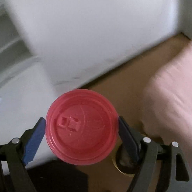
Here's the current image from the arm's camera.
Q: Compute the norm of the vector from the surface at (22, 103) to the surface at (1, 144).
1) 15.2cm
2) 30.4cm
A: 1
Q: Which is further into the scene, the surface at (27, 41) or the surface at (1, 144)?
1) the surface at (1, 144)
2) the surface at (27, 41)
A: 2
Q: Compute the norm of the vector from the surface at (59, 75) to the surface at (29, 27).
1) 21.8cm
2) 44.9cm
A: 2
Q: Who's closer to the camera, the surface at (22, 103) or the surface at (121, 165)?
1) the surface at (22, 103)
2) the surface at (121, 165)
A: 1
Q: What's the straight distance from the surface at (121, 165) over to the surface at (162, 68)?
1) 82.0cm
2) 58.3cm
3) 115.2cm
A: 3
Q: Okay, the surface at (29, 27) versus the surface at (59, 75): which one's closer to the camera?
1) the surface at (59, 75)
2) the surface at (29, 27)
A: 2
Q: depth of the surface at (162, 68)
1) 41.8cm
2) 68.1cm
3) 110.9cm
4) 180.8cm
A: 3
